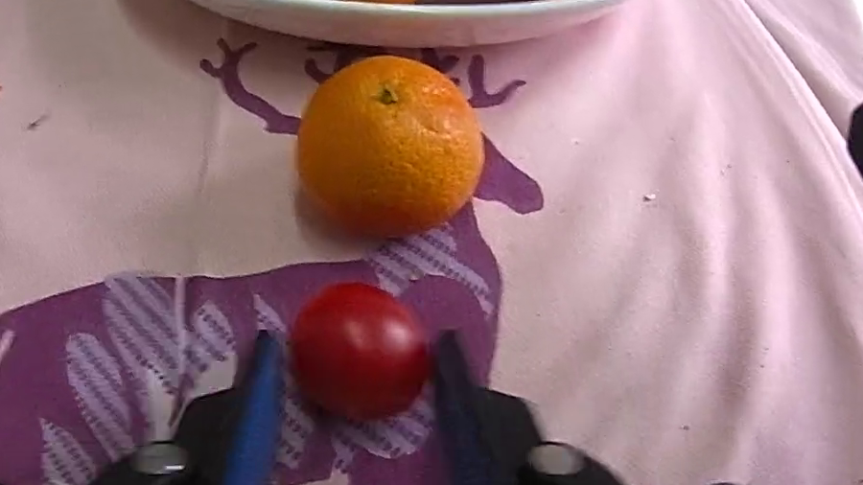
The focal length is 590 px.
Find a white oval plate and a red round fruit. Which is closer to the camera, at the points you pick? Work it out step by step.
White oval plate: at (487, 15), depth: about 16.3 cm
Red round fruit: at (360, 357), depth: about 11.6 cm
Compare the depths: 11.6 < 16.3
Answer: red round fruit
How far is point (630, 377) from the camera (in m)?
0.135
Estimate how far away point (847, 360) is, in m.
0.129
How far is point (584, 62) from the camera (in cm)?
20.4
